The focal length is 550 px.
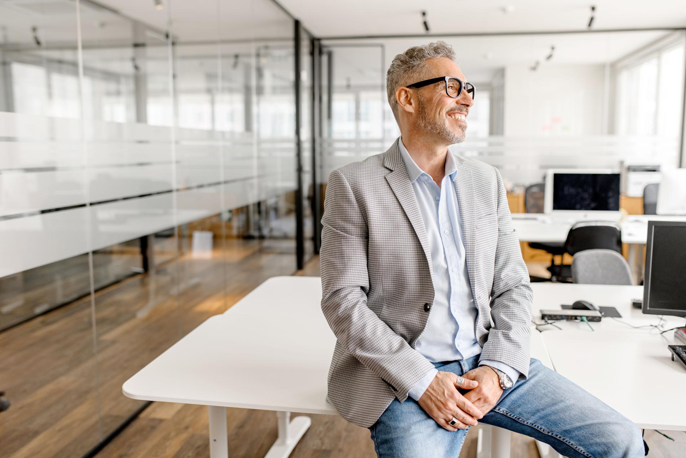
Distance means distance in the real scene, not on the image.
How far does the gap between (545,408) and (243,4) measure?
4136 millimetres

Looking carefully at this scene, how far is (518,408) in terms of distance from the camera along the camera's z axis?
4.83 feet

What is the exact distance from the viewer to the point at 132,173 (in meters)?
2.85

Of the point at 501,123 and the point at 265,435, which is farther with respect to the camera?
the point at 501,123

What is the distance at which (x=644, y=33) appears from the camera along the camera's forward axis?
6525 millimetres

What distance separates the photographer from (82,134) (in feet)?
7.88

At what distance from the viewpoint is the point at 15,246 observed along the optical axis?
6.62ft

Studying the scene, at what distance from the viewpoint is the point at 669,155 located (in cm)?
667

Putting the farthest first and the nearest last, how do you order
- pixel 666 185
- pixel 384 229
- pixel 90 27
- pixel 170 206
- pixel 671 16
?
pixel 671 16 > pixel 666 185 > pixel 170 206 > pixel 90 27 > pixel 384 229

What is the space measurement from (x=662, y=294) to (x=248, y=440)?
1.89 m

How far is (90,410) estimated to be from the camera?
8.34 ft

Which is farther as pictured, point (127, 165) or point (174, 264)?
point (174, 264)

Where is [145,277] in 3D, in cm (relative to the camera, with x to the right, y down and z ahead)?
(-108, 27, 302)

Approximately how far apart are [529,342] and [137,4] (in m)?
2.55

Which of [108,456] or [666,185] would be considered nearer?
[108,456]

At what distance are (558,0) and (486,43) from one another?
4.78 feet

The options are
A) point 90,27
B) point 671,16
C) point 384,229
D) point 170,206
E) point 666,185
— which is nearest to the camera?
point 384,229

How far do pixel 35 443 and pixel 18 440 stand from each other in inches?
3.9

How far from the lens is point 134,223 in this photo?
2.89 meters

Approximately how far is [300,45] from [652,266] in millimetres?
5275

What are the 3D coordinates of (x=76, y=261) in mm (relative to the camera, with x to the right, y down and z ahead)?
(-1158, 139, 2396)

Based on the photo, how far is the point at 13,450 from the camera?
2.10 metres

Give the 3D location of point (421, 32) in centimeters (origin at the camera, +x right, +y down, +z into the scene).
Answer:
(98, -246, 691)
